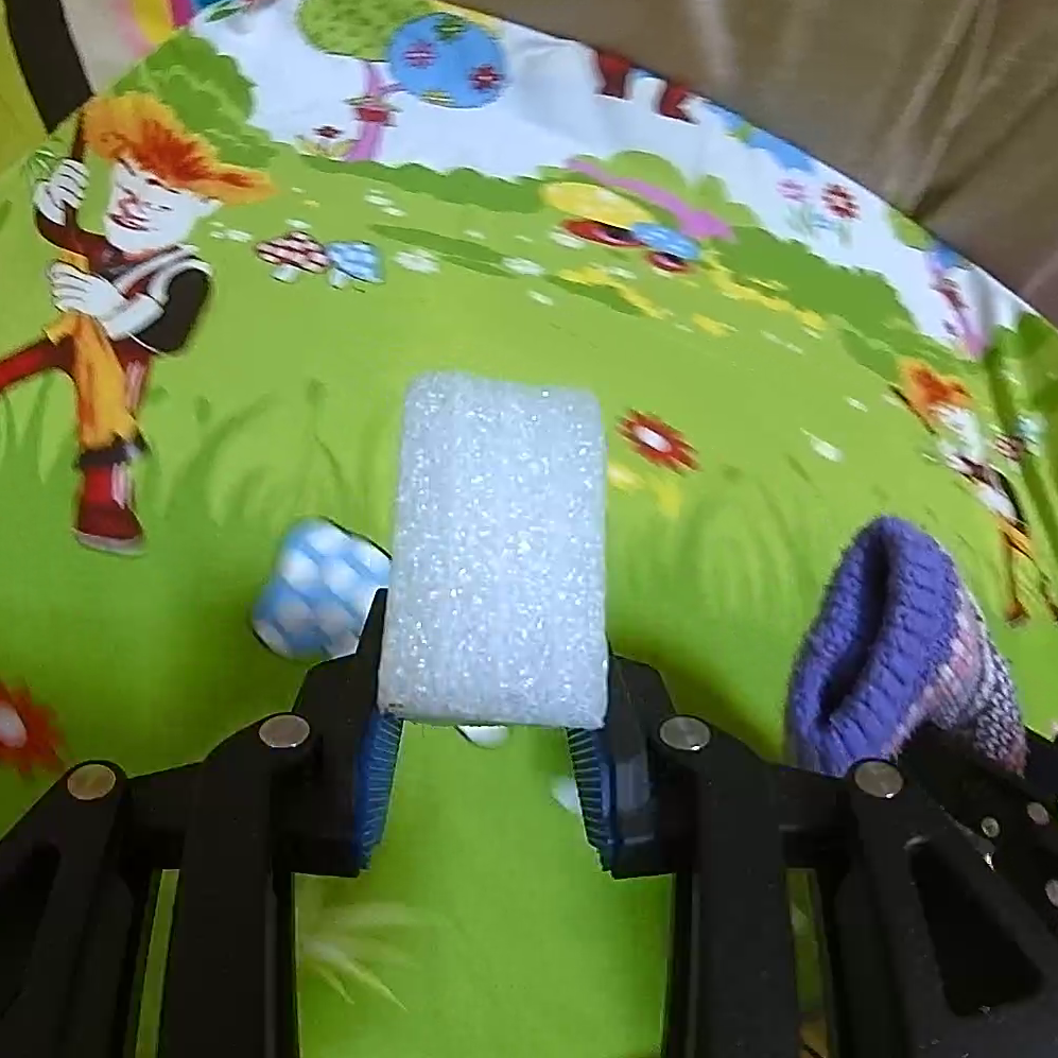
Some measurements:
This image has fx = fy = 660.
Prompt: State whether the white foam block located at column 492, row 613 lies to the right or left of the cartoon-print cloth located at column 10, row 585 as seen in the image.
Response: Right.

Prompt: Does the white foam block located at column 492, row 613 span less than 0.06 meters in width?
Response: Yes.

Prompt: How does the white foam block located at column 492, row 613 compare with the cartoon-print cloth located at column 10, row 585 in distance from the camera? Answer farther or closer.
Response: Closer.

